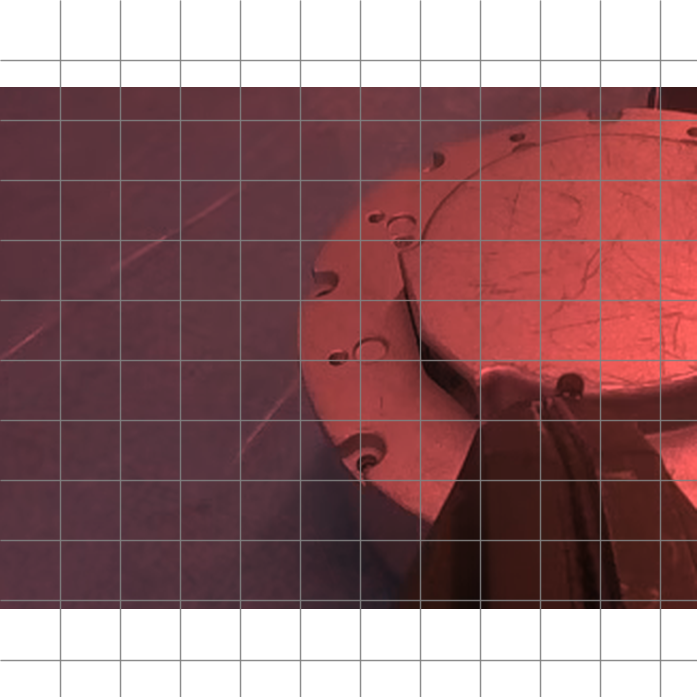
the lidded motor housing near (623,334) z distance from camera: 4 in.
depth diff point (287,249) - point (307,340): 4 in.
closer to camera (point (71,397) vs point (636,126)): Point (636,126).
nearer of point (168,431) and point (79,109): Point (168,431).
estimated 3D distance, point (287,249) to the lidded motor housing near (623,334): 5 in.
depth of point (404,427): 5 in.
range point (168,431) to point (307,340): 3 in.
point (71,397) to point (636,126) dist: 6 in.
